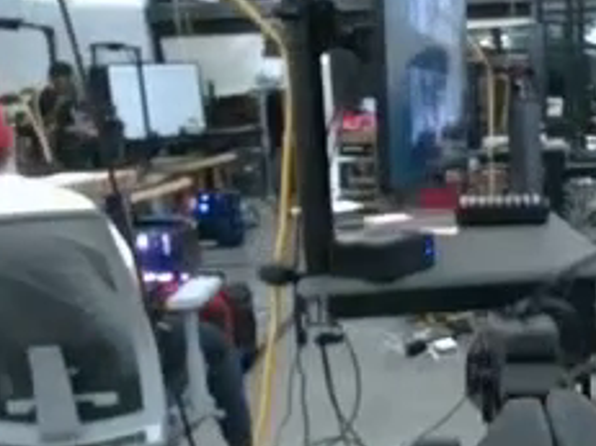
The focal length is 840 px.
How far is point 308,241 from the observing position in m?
1.21

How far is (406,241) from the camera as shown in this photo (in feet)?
3.66

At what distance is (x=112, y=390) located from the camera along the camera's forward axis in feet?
6.89

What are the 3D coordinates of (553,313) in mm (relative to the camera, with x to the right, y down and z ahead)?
(221, 78, 699)

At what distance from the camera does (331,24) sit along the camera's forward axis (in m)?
1.16

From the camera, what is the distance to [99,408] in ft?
6.92

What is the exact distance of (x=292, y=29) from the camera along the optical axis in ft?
3.92

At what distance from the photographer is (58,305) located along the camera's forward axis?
6.697ft

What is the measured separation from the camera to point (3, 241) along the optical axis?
1997 mm

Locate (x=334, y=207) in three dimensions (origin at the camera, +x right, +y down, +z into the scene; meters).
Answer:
(0.057, -0.021, 1.241)

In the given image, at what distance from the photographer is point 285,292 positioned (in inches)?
51.62
